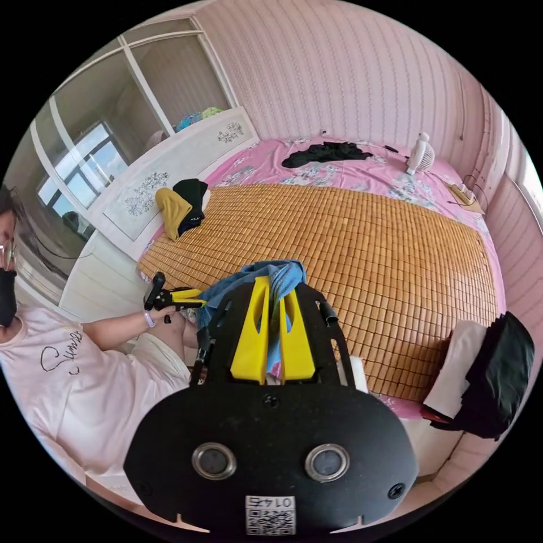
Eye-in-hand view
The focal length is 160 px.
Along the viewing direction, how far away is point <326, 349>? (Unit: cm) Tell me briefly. Along the camera's viewing axis, point <326, 349> is 7 cm out.
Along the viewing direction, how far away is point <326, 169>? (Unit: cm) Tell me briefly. Along the camera's viewing axis, point <326, 169> is 89 cm out.
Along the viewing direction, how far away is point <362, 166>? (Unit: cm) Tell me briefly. Along the camera's viewing axis, point <362, 166> is 83 cm out.
